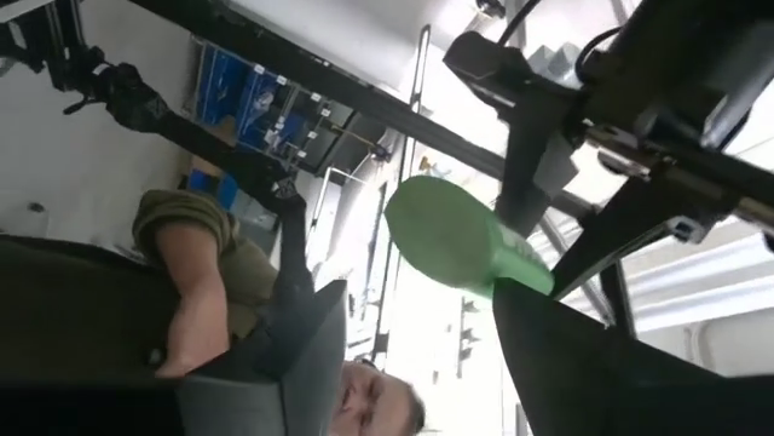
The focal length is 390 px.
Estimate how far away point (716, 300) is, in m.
1.394
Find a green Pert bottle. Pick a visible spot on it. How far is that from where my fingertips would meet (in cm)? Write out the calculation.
Where the fingertips would meet: pixel (425, 290), depth ≈ 11.0 cm
Green Pert bottle: pixel (455, 242), depth ≈ 10.3 cm
Forward = object depth − fingertip depth = 10.3 − 11.0 = -0.7 cm
Right of the fingertips ≈ 0.7 cm
Down from the fingertips ≈ -1.4 cm
Straight-line distance = √(forward² + right² + down²) = √((-0.7)² + 0.7² + (-1.4)²) = 1.7 cm
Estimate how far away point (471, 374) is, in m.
2.367
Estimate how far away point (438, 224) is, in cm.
10.7
